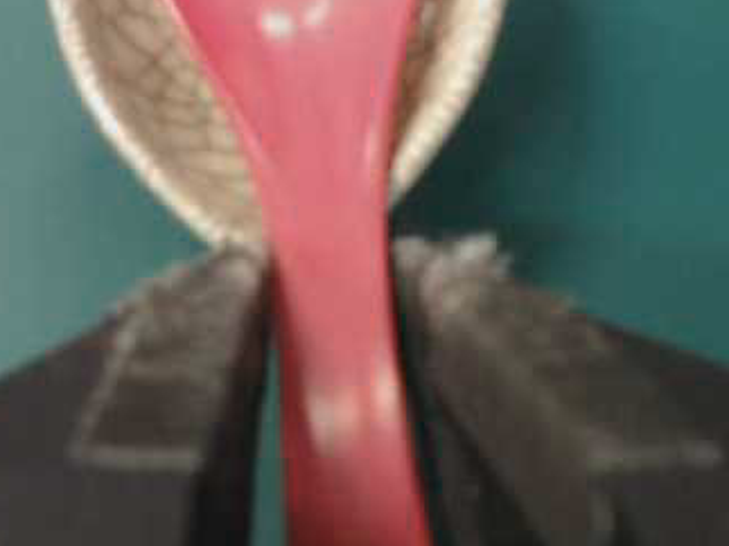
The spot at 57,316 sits 0.204 m from the camera.
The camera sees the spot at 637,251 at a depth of 0.217 m.
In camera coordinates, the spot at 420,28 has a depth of 0.209 m.
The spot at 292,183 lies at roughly 0.180 m from the camera.
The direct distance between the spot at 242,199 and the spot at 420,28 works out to 0.038 m.
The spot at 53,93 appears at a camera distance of 0.222 m.
